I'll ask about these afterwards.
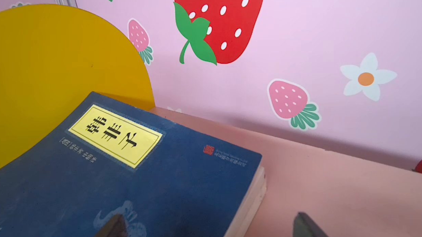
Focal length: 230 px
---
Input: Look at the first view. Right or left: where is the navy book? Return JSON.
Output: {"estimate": "left"}
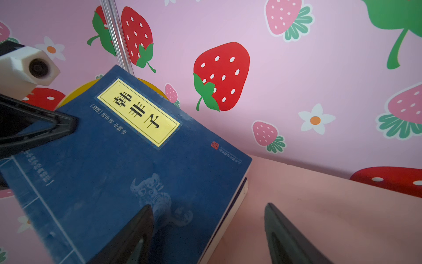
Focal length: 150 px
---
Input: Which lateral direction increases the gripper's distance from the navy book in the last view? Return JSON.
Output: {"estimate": "right"}
